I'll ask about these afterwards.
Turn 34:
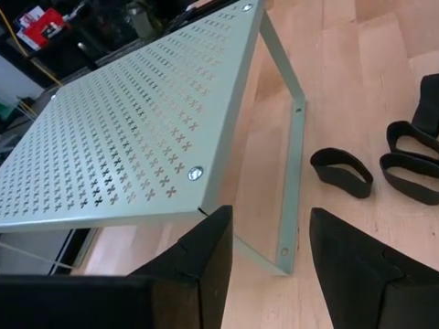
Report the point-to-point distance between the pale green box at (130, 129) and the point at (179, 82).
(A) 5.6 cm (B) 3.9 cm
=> (A)
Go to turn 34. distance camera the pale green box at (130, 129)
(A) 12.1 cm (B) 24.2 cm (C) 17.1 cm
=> (B)
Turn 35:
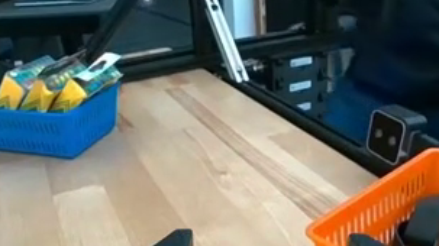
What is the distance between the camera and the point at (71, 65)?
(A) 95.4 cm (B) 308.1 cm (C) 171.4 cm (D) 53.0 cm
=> (D)
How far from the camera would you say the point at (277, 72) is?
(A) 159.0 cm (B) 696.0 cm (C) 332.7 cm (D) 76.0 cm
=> (D)
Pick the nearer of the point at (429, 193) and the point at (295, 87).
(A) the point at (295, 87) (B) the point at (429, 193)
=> (B)
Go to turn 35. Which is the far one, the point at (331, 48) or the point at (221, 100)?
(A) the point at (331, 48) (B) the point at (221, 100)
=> (A)
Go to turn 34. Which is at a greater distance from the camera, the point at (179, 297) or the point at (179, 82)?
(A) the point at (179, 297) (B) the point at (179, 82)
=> (B)
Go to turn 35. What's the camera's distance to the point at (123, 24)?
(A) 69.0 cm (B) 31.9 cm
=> (A)
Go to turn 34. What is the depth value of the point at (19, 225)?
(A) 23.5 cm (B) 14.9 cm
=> (A)
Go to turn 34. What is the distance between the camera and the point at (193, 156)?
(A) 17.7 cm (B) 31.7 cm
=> (A)
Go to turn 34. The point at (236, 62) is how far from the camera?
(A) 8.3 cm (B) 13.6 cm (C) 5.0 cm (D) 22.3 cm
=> (D)
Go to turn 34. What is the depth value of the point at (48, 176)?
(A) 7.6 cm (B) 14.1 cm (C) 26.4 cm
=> (C)
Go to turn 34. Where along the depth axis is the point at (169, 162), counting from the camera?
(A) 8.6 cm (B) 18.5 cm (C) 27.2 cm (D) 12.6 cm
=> (B)
